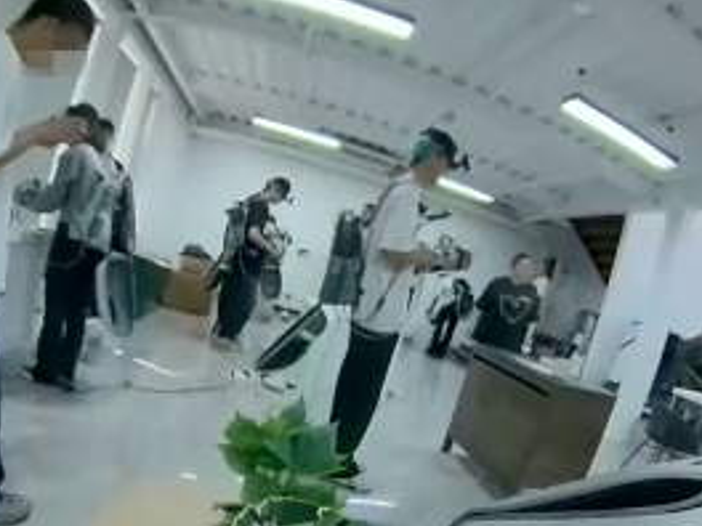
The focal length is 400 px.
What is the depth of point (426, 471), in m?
2.245
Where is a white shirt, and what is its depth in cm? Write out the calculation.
Position in the image: (389, 290)
Edges: (381, 333), (404, 176)
Size in the image = √((404 - 381)² + (333 - 176)²) = 159 px
True size ≈ 68.3 cm
Distance from the camera = focal length × true size / size in the image = 400 × 68.3 / 159 = 171.8 cm
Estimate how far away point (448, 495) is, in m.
2.029
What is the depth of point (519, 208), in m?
5.070
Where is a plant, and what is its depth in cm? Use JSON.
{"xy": [283, 460], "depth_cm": 56.6}
